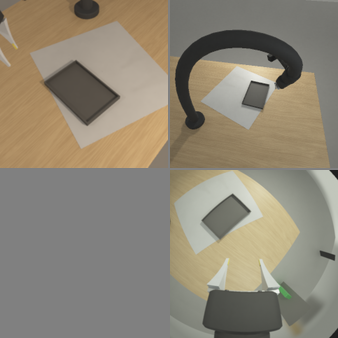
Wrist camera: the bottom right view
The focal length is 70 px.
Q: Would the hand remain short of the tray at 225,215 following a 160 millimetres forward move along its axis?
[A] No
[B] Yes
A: B
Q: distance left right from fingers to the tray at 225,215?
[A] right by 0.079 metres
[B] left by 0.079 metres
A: B
